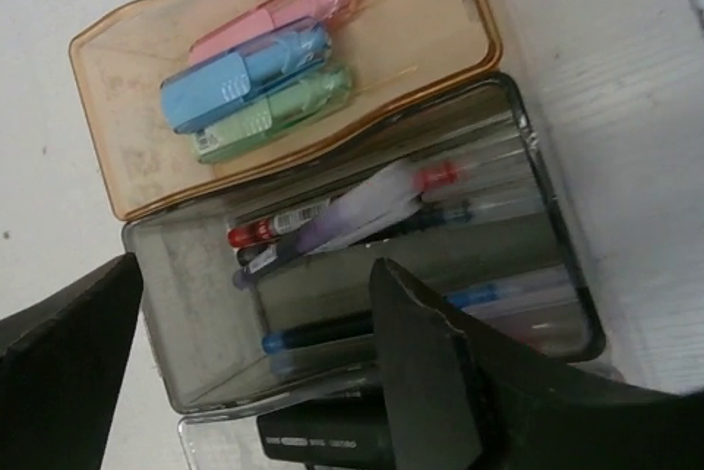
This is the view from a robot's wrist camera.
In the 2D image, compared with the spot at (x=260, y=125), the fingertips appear lower.
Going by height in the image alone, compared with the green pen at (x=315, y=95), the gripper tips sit lower.
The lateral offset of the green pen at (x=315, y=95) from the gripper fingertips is 21 mm to the right.
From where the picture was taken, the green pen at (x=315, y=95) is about 240 mm away.
